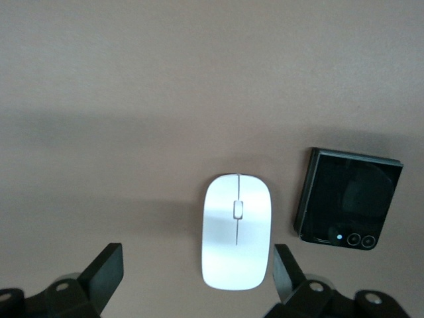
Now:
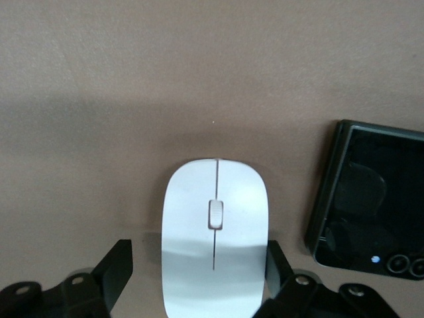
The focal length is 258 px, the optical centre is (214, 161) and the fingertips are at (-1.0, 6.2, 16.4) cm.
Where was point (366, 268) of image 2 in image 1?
[333, 243]
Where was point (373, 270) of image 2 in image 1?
[337, 244]
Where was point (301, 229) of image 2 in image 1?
[291, 218]
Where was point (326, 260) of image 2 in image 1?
[307, 238]
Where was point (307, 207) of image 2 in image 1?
[295, 204]
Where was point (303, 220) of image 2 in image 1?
[292, 211]
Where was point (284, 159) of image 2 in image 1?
[278, 172]
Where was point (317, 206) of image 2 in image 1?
[300, 203]
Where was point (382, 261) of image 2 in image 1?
[343, 238]
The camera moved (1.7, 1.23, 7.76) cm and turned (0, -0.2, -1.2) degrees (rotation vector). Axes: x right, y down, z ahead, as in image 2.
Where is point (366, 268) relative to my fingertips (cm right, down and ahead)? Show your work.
Match in image 1: (333, 243)
Lens distortion: small
Corrected for the turn = (333, 243) rotated by (0, 0.2, 1.2) degrees = (332, 246)
Parallax in x = 332 - 366 = -34 px
Pixels from centre = 332 - 214 = 118 px
Depth = (focal length · move right - pixels from centre · move ahead) / parallax = (258 · 1.7 - 118 · 7.76) / (-34) = (438.6 - 915.68) / (-34) = -477.08 / (-34) = 14.0 cm
Right of the camera ≈ 8.4 cm
Down from the camera ≈ 5.9 cm
Offset = (right, down, depth) - fingertips = (8.4, 5.9, 14.0) - (-1.0, 6.2, 16.4) = (9.4, -0.3, -2.4) cm
Between the fingers? no
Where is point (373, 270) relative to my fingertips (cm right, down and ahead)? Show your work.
Match in image 1: (337, 244)
Lens distortion: small
Corrected for the turn = (337, 244) rotated by (0, 0.2, 1.2) degrees = (336, 247)
Parallax in x = 336 - 373 = -37 px
Pixels from centre = 336 - 214 = 122 px
Depth = (focal length · move right - pixels from centre · move ahead) / parallax = (258 · 1.7 - 122 · 7.76) / (-37) = (438.6 - 946.72) / (-37) = -508.12 / (-37) = 13.7 cm
Right of the camera ≈ 8.6 cm
Down from the camera ≈ 5.9 cm
Offset = (right, down, depth) - fingertips = (8.6, 5.9, 13.7) - (-1.0, 6.2, 16.4) = (9.6, -0.3, -2.7) cm
Between the fingers? no
